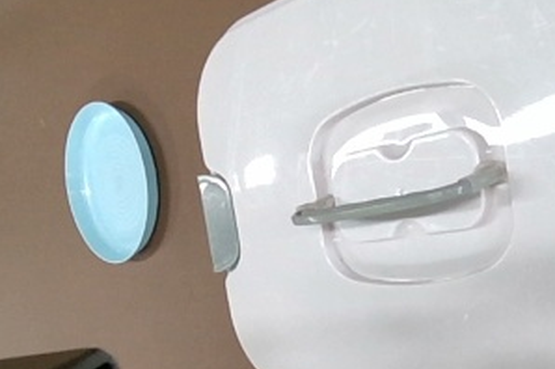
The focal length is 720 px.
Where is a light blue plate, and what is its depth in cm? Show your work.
Location: (108, 159)
Edges: (111, 107), (111, 261)
Size in the image = 261 - 107 = 154 px
True size: about 18.1 cm
Distance from the camera = focal length * true size / size in the image = 720 * 18.1 / 154 = 84.6 cm
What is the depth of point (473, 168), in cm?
34.2
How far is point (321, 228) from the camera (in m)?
0.41
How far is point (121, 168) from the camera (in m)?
0.81
